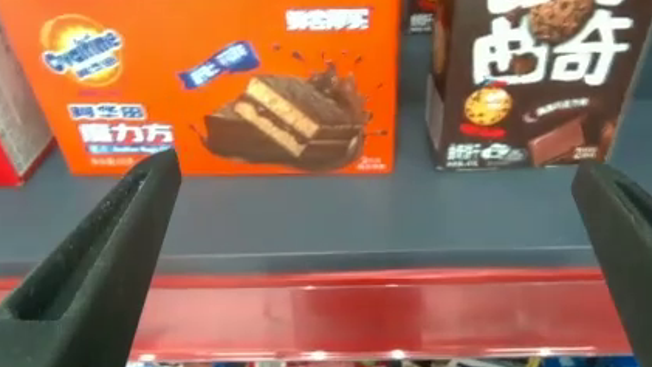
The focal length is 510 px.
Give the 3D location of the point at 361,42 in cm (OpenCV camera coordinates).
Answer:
(1.5, -6.0, 21.8)

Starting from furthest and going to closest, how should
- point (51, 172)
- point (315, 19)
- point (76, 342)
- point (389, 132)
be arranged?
1. point (51, 172)
2. point (389, 132)
3. point (315, 19)
4. point (76, 342)

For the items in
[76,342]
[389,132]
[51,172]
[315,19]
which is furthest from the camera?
[51,172]

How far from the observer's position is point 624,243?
0.101m

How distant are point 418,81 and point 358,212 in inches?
5.22

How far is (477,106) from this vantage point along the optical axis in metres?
0.240

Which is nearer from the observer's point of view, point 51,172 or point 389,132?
point 389,132

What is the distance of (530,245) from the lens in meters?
0.221

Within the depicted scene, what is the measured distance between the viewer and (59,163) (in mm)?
289

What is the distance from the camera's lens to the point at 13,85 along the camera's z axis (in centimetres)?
26.4

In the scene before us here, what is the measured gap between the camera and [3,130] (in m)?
0.260

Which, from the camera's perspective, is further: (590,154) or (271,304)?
(590,154)

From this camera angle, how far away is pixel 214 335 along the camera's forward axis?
0.225m

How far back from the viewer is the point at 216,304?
222 mm

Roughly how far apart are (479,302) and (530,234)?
40 millimetres

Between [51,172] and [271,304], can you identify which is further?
[51,172]

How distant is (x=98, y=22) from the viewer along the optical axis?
0.733 ft

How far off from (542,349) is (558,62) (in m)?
0.130

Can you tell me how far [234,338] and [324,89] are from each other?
120 millimetres

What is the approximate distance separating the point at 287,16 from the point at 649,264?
167 mm

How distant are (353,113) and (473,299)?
0.101 meters

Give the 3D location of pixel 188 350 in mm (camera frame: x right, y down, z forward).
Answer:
(-63, 76, 228)

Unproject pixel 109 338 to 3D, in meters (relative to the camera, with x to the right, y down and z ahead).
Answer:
(-0.038, 0.027, 0.088)
